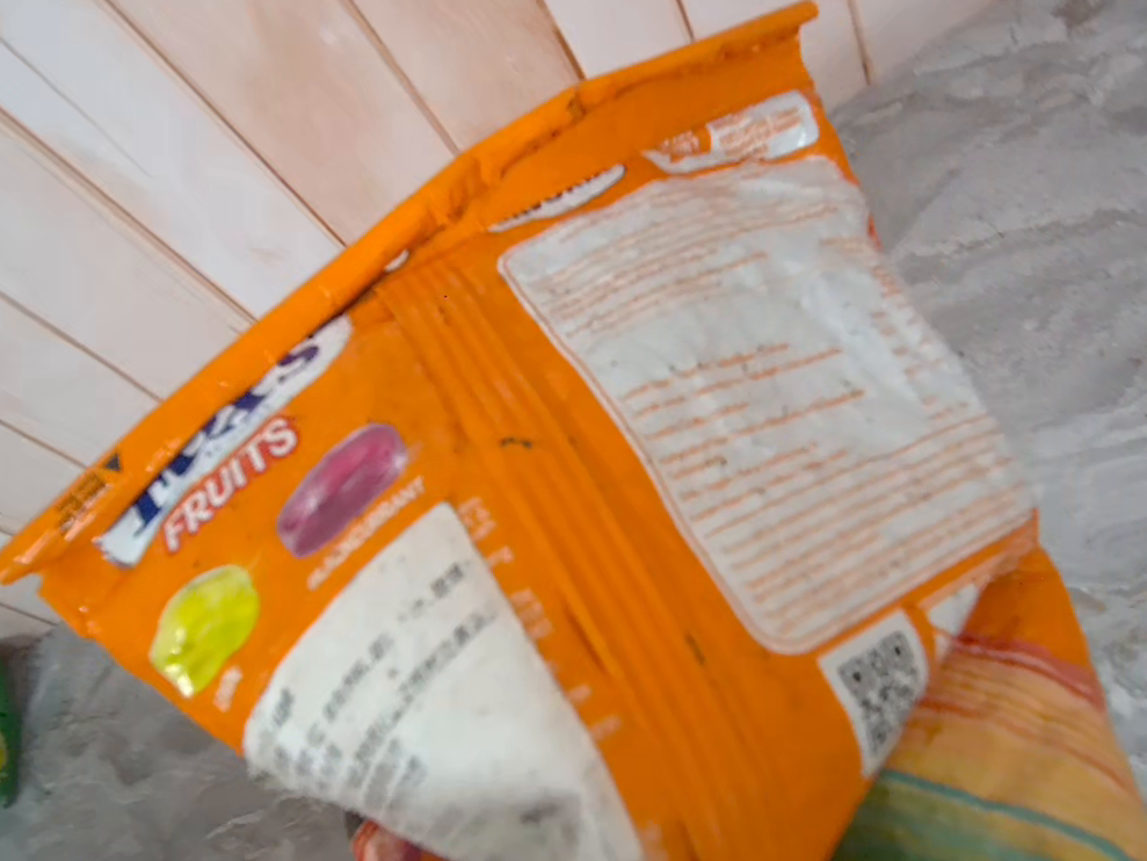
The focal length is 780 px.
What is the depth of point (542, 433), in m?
0.10
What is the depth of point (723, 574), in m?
0.09
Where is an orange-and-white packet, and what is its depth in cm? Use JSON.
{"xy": [556, 538], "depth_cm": 9.1}
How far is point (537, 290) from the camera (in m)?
0.11
